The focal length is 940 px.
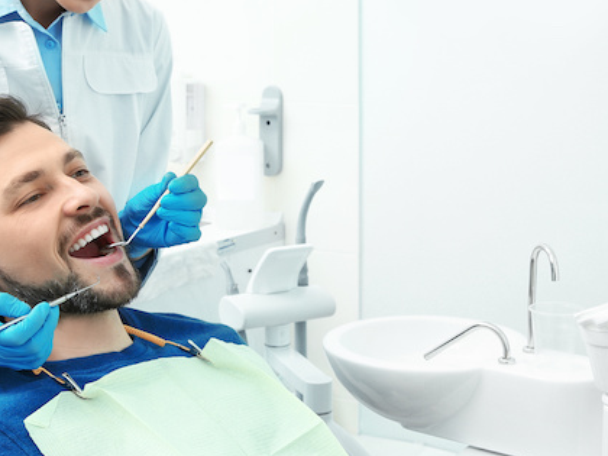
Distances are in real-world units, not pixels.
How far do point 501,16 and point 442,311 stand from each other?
0.69m

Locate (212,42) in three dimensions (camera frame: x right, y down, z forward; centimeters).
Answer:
(-24, -48, 242)

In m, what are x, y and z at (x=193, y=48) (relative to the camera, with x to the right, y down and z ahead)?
(-0.29, -0.47, 2.45)

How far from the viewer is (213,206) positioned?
2323 mm

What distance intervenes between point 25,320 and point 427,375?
2.12ft

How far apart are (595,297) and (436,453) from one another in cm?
58

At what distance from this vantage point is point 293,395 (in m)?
1.33

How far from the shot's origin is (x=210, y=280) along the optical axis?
2.16 m

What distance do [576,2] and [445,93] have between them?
1.19 feet

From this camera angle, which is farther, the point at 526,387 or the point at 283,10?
the point at 283,10

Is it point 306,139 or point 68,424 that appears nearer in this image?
point 68,424

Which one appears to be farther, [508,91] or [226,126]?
[226,126]

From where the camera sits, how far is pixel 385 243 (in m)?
2.27

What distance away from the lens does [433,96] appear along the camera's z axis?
213cm

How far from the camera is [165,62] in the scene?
5.28 ft

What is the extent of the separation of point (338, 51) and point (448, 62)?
295 millimetres

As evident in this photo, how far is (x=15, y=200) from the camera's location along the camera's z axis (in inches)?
47.7

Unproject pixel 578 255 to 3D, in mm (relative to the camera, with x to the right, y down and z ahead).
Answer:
(588, 59, 1993)

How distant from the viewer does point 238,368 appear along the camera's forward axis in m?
1.34

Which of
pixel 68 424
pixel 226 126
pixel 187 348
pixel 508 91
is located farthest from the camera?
pixel 226 126

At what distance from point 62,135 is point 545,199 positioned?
107cm

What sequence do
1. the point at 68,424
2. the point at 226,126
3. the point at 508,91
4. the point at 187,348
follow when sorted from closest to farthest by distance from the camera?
the point at 68,424, the point at 187,348, the point at 508,91, the point at 226,126

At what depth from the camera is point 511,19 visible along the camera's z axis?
199 cm
